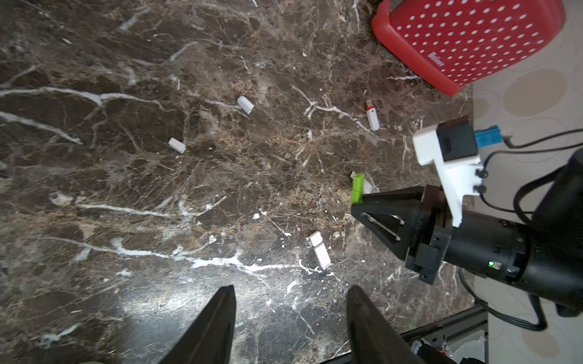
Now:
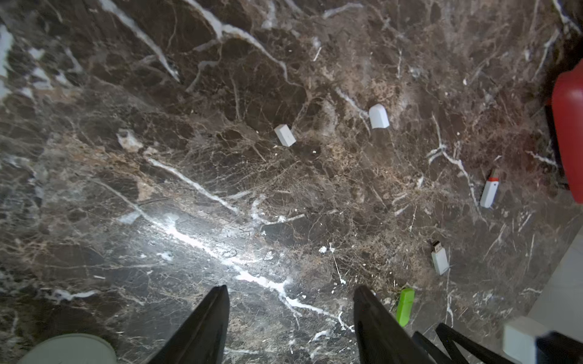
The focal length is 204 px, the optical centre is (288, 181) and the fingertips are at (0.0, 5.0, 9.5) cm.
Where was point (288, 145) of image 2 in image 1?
[184, 151]
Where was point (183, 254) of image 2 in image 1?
[139, 265]
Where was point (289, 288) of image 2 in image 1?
[243, 257]
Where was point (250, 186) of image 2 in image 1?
[170, 192]
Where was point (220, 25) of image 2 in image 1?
[97, 96]
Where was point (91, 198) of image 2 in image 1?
[46, 251]
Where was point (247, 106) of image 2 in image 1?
[142, 139]
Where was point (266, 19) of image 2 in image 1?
[129, 79]
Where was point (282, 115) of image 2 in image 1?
[171, 134]
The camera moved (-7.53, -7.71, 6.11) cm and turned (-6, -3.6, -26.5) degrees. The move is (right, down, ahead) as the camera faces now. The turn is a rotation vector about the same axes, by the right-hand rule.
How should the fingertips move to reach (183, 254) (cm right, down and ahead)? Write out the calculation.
Match in image 1: (139, 265)
Lens distortion: small
Corrected for the turn = (139, 265) rotated by (6, 3.6, 26.5) degrees = (145, 172)
Disparity in y = 172 - 254 = -82 px
Pixels from centre = 172 - 181 = -9 px
Depth = (focal length · move down - pixels from centre · move ahead) / disparity = (204 · (-7.71) - (-9) · 6.11) / (-82) = (-1572.84 - (-54.99)) / (-82) = -1517.85 / (-82) = 18.5 cm
Right of the camera ≈ -9.5 cm
Down from the camera ≈ 6.2 cm
Offset = (right, down, depth) - fingertips = (-9.5, 6.2, 18.5) - (0.0, 5.0, 9.5) = (-9.5, 1.2, 9.0) cm
Between the fingers? no
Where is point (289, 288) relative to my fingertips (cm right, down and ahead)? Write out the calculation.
Match in image 1: (243, 257)
Lens distortion: small
Corrected for the turn = (243, 257) rotated by (6, 3.6, 26.5) degrees = (234, 210)
Disparity in y = 210 - 288 = -78 px
Pixels from centre = 210 - 181 = 29 px
Depth = (focal length · move down - pixels from centre · move ahead) / disparity = (204 · (-7.71) - 29 · 6.11) / (-78) = (-1572.84 - 177.19) / (-78) = -1750.03 / (-78) = 22.4 cm
Right of the camera ≈ 0.1 cm
Down from the camera ≈ 10.9 cm
Offset = (right, down, depth) - fingertips = (0.1, 10.9, 22.4) - (0.0, 5.0, 9.5) = (0.1, 5.9, 12.9) cm
Between the fingers? no
